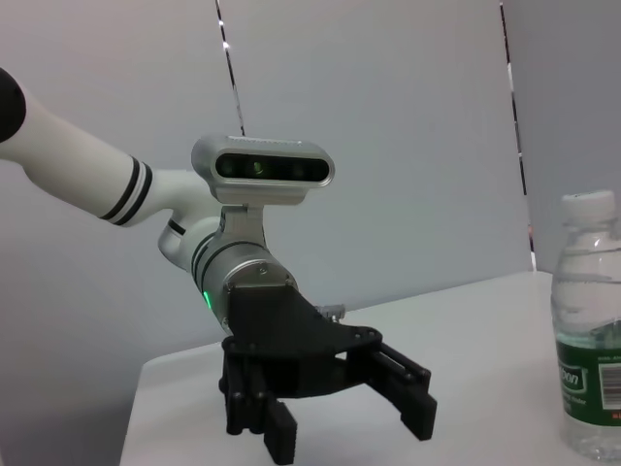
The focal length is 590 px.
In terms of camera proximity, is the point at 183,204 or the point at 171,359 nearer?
the point at 183,204

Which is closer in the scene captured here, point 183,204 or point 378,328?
point 183,204

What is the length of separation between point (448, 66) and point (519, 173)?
0.19 metres

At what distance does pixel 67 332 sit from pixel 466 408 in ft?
1.75

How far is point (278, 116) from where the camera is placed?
806 mm

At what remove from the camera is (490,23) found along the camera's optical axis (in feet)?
2.78

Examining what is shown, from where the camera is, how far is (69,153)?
47.6cm

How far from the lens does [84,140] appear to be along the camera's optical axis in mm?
493

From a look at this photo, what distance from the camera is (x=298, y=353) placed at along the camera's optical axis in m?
0.32

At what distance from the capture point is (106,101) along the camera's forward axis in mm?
758

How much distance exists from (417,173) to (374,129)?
0.300 ft

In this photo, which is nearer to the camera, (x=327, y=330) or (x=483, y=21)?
(x=327, y=330)

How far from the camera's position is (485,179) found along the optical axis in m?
0.88

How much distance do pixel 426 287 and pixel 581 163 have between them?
0.901 ft

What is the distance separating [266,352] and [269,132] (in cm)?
53.1

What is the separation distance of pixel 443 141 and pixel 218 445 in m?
0.54

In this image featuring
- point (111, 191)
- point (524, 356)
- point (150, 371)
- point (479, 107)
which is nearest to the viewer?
point (111, 191)

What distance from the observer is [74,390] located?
789 mm

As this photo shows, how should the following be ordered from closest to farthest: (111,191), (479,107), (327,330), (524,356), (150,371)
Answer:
1. (327,330)
2. (111,191)
3. (524,356)
4. (150,371)
5. (479,107)

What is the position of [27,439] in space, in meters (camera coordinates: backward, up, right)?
(-0.784, -0.271, -0.383)

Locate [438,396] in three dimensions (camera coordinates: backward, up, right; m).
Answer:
(-0.535, -0.147, 0.110)

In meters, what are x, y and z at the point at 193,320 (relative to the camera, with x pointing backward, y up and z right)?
(-0.814, -0.120, -0.171)

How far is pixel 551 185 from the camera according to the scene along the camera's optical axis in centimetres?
82.7
